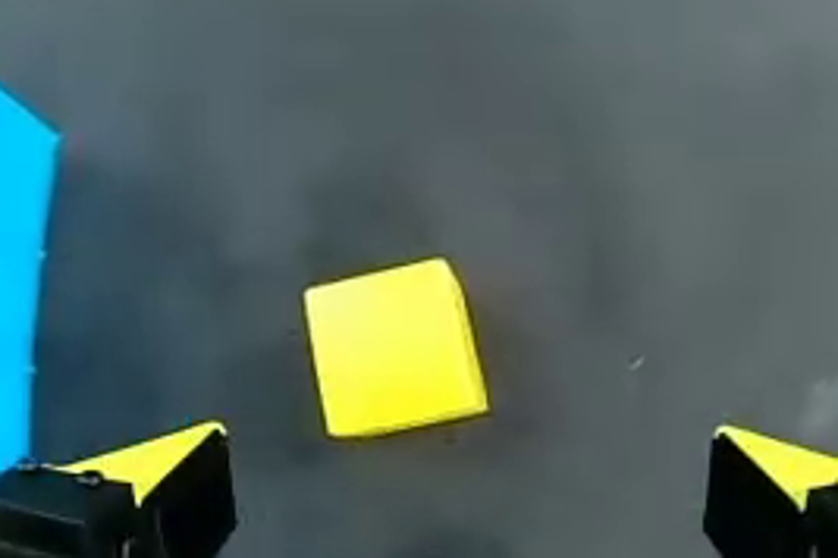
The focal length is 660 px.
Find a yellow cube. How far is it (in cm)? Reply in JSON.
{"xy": [390, 330], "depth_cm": 12.7}
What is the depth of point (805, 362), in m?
0.14
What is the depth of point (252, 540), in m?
0.14
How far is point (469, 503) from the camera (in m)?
0.14
